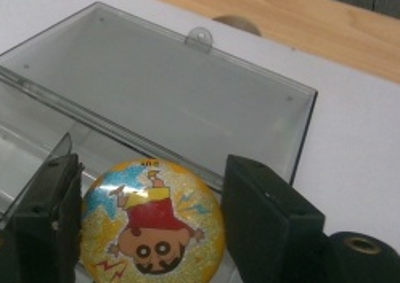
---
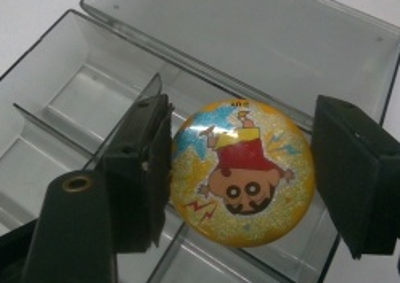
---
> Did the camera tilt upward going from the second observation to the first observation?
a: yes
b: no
a
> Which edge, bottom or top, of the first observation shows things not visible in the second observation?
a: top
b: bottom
a
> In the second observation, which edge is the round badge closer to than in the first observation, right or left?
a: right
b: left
a
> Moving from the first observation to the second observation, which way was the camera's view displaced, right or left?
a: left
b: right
a
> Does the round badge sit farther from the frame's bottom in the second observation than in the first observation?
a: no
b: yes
b
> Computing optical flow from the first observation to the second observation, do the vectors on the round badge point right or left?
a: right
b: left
a
